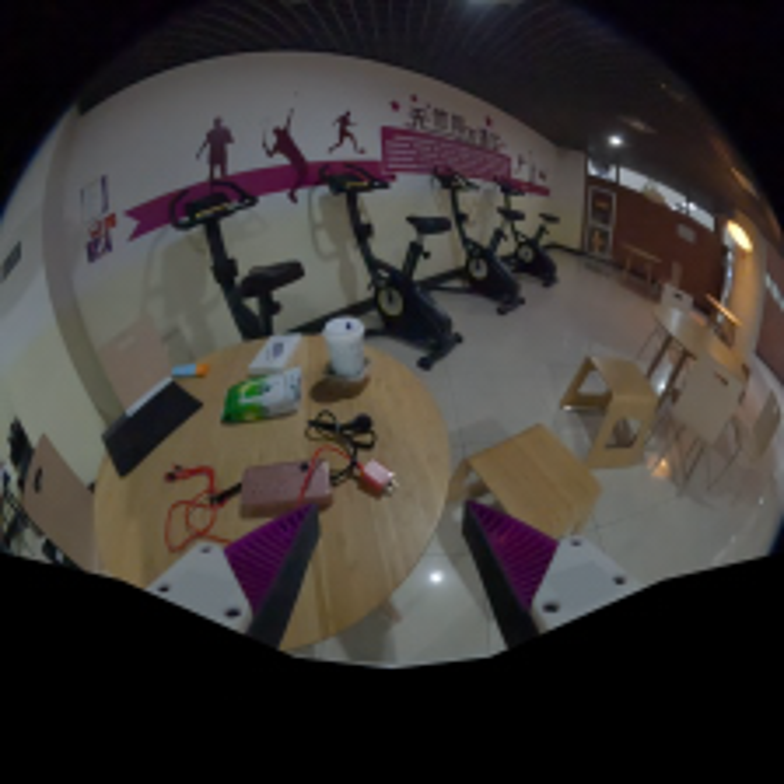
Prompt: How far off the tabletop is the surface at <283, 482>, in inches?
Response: Relative to the tabletop, the height of the surface at <283, 482> is 1.2 inches.

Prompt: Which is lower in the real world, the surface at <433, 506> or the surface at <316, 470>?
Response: Of the surface at <433, 506> and the surface at <316, 470>, the surface at <433, 506> is lower.

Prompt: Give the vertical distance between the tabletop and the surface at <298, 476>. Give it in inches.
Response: Measured up from the tabletop, the surface at <298, 476> is at 1.2 inches.

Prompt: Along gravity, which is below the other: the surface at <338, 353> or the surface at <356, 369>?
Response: The one that's lower is the surface at <356, 369>.

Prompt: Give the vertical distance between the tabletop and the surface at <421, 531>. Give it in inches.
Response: Relative to the tabletop, the height of the surface at <421, 531> is 0.0 inches.

